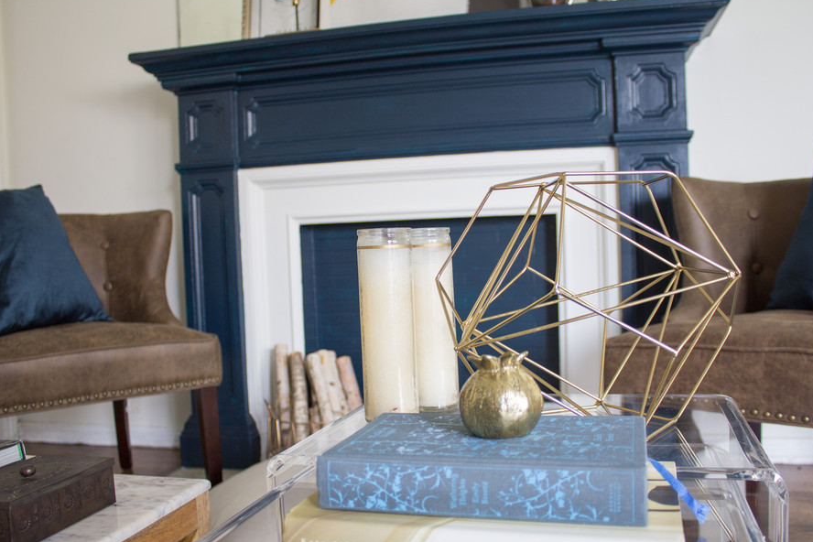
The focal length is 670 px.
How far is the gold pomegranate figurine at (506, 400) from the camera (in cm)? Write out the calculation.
Edge pixels: (509, 350), (509, 438)
Physical size ≈ 8.3 cm
Apparent size = 438 − 350 = 88 px
Depth = focal length × physical size / apparent size = 670 × 8.3 / 88 = 63.2 cm
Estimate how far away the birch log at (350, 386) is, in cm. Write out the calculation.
Edge pixels: (341, 355), (356, 408)
Physical size ≈ 19.8 cm
Apparent size = √((356 − 341)² + (408 − 355)²) = 55 px
Depth = focal length × physical size / apparent size = 670 × 19.8 / 55 = 241.2 cm
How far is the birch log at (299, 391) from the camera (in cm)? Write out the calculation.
Edge pixels: (296, 351), (301, 440)
Physical size ≈ 31.1 cm
Apparent size = √((301 − 296)² + (440 − 351)²) = 89 px
Depth = focal length × physical size / apparent size = 670 × 31.1 / 89 = 234.1 cm
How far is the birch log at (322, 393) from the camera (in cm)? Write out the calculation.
Edge pixels: (311, 353), (328, 424)
Physical size ≈ 25.8 cm
Apparent size = √((328 − 311)² + (424 − 353)²) = 73 px
Depth = focal length × physical size / apparent size = 670 × 25.8 / 73 = 236.8 cm
